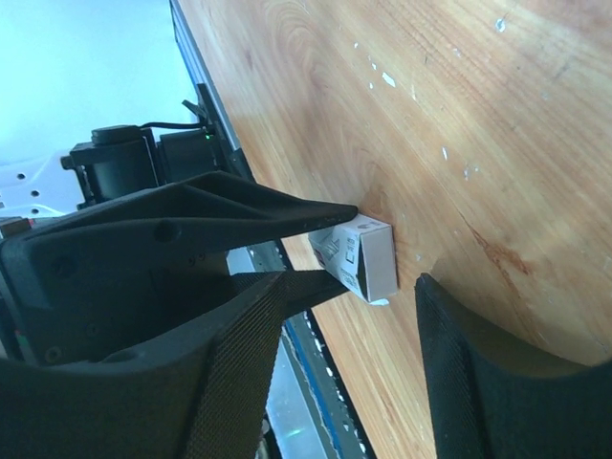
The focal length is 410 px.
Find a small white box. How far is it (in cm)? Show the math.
Pixel: (354, 251)
Opposite edges: (346, 223), (375, 300)
Size in the image = sqrt((375 - 346)^2 + (300 - 223)^2) = 82 px
Physical size: about 3.5 cm
Depth = focal length * physical size / size in the image = 410 * 3.5 / 82 = 17.5 cm
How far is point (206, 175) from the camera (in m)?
0.204
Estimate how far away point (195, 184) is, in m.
0.196
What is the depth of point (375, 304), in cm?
20.4
